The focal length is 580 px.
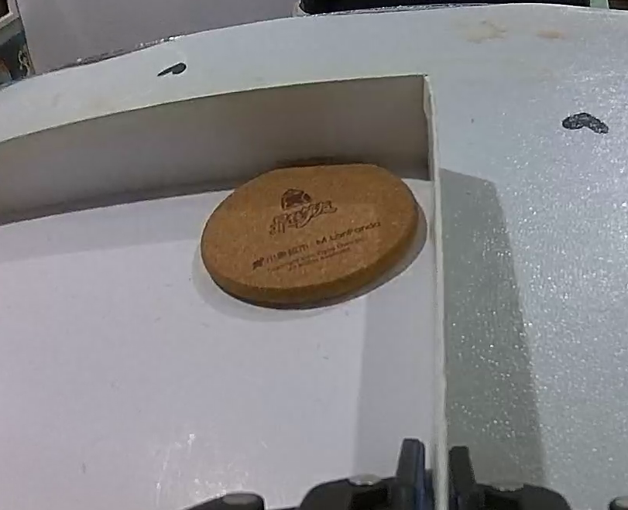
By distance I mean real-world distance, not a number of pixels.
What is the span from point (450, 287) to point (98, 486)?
15.0 cm

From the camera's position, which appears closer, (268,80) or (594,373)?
(594,373)

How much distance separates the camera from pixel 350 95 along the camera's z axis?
0.271m

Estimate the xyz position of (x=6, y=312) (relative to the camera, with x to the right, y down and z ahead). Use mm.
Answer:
(-160, 24, 265)

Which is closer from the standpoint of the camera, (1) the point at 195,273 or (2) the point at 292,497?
(2) the point at 292,497

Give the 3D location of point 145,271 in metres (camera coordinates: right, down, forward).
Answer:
(-0.079, 0.006, 0.261)

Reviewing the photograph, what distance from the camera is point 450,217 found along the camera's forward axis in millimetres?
252

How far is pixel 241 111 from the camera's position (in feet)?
0.938

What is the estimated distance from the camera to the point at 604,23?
0.437 m

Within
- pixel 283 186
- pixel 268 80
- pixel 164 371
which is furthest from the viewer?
pixel 268 80

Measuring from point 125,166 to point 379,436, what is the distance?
0.214 meters

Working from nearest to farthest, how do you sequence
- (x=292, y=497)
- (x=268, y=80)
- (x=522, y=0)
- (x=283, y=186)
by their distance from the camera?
1. (x=292, y=497)
2. (x=283, y=186)
3. (x=268, y=80)
4. (x=522, y=0)

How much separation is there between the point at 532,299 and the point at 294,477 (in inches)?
4.32

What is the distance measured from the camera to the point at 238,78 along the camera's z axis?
0.438m

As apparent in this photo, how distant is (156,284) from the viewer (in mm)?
252

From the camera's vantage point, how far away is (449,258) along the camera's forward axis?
231 mm

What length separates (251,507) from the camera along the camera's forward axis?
0.083 m

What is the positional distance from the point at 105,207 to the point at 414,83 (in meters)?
0.182

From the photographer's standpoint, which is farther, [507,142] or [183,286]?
[507,142]

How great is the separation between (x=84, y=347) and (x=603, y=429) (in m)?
0.204

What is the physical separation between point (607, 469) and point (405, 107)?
0.186 meters

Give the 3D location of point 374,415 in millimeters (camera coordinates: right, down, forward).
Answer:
(19, 51, 178)

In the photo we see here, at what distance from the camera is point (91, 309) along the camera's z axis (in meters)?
0.249
